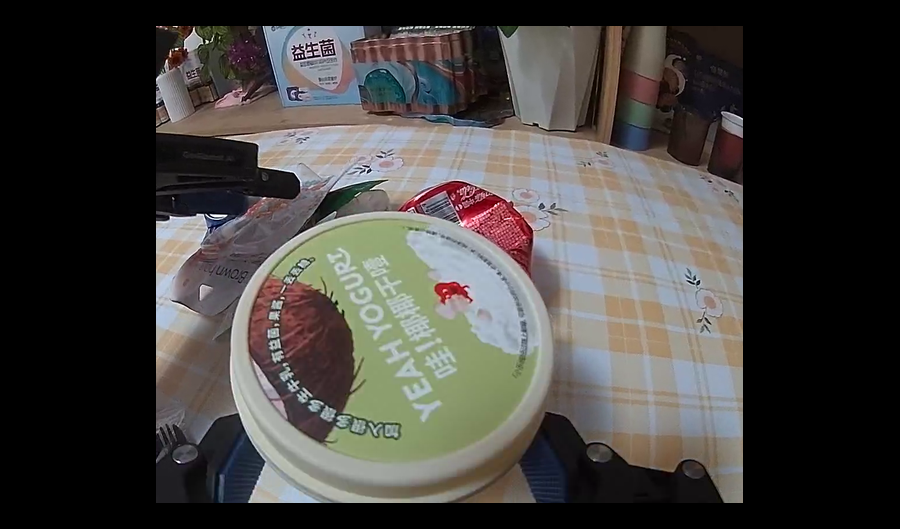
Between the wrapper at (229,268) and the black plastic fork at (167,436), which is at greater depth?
The wrapper
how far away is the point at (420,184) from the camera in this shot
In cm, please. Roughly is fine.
Approximately 35 centimetres
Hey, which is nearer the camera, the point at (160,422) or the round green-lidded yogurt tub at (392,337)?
The round green-lidded yogurt tub at (392,337)
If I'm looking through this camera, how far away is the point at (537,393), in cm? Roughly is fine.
Approximately 8 centimetres
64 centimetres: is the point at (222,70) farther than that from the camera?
Yep
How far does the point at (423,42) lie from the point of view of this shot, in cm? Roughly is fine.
Approximately 50 centimetres
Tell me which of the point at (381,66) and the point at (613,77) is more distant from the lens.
The point at (381,66)
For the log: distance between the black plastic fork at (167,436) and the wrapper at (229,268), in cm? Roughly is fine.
Approximately 12 centimetres
